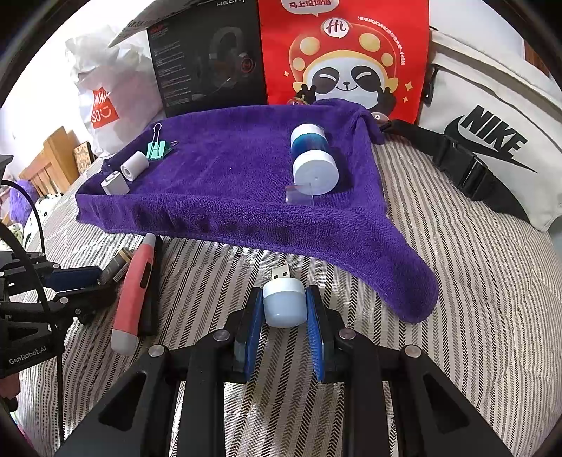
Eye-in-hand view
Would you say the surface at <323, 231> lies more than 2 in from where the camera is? yes
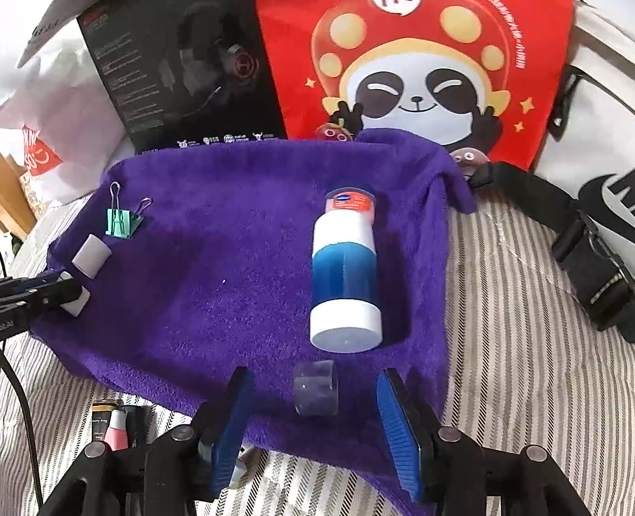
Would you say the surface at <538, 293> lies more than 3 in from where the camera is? yes
